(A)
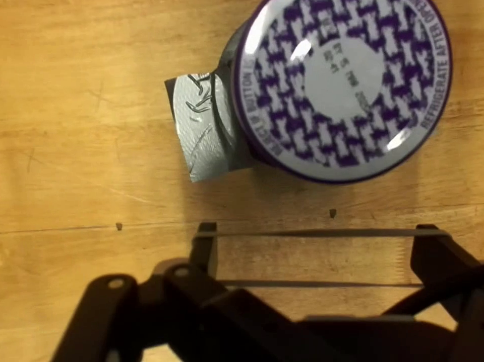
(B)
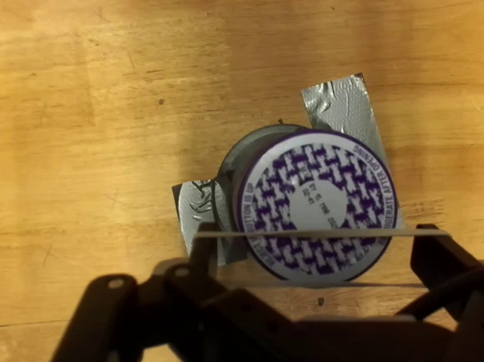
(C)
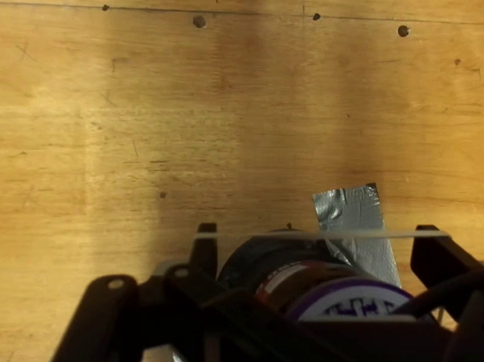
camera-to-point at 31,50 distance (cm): 26.2
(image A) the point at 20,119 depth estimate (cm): 25.1
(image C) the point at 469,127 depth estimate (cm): 27.8
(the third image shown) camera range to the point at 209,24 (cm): 27.3
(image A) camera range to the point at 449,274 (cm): 13.2
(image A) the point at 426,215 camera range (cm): 25.3
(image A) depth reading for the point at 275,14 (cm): 10.4
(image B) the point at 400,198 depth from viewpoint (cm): 27.8
